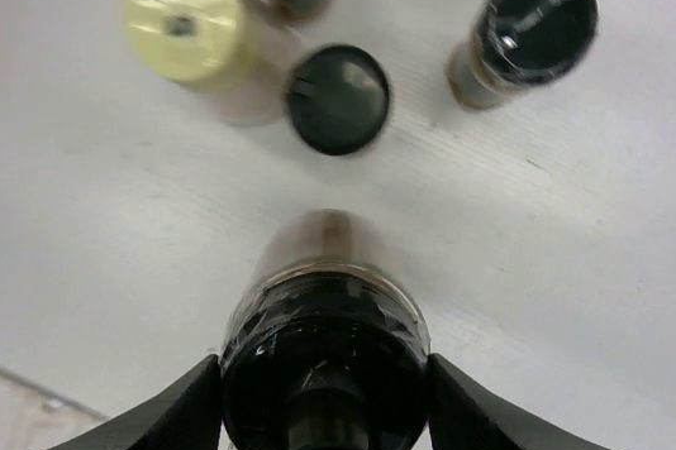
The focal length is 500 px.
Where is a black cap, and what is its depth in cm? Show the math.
Pixel: (339, 95)
Edge pixels: (297, 132), (380, 66)
Size in the image = sqrt((380 - 297)^2 + (132 - 66)^2) = 106 px
True size ≈ 3.9 cm
Distance from the camera = focal length * true size / size in the image = 500 * 3.9 / 106 = 18.4 cm
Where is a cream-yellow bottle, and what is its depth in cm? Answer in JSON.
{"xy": [204, 34], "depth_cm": 18.4}
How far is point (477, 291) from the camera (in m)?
0.305
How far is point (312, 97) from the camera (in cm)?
18.7
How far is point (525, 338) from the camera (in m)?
0.309
